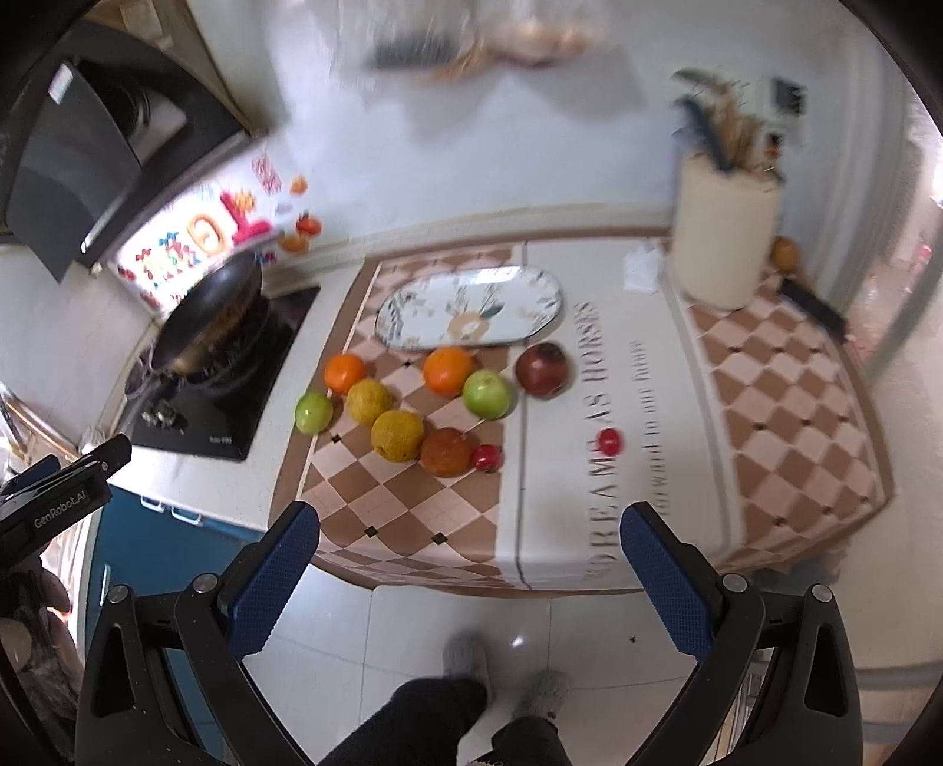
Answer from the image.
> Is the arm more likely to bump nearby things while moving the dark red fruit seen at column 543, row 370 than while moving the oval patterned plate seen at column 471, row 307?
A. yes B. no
B. no
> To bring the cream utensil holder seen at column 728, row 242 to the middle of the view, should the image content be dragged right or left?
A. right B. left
B. left
